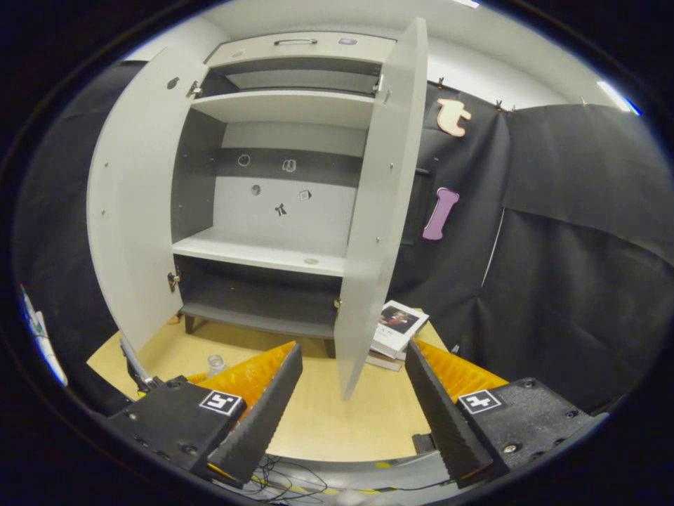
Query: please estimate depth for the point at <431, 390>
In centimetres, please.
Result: Estimated at 8.3 centimetres.
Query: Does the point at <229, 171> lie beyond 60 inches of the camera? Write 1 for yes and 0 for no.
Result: 0
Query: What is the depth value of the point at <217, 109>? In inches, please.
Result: It's about 17.2 inches away.
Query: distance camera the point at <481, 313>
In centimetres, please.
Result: About 101.1 centimetres.
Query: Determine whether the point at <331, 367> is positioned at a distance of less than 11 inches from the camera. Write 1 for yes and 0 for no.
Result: 0
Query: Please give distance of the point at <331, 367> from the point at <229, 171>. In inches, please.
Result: 31.7 inches or so.
